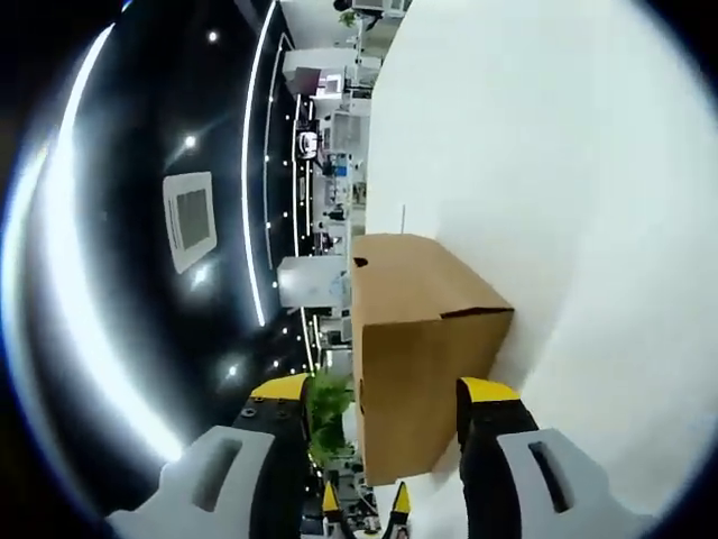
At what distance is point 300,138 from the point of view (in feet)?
9.165

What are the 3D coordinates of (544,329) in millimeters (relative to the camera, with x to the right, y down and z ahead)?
(93, 31, 106)

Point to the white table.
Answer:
(583, 203)

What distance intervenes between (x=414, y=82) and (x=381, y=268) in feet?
1.079

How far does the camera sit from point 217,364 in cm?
246.9

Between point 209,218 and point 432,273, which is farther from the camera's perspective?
point 209,218

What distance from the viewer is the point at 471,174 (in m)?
0.179

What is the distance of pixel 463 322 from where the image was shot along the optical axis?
130 millimetres

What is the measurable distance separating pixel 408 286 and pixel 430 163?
0.191 metres

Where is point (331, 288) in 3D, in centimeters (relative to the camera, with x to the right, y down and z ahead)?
(-112.1, 34.4, 569.2)

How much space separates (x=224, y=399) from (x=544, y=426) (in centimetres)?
367.7

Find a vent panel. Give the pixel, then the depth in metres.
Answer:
[191,219], 1.865 metres

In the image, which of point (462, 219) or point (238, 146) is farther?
point (238, 146)

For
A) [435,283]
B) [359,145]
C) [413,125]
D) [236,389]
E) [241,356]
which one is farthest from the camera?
[241,356]

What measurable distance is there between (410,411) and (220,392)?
3483 mm

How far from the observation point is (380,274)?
6.63 inches

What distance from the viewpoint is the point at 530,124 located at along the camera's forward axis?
0.100 metres

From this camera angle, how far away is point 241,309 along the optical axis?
3322mm

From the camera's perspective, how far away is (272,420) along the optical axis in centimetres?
6.7
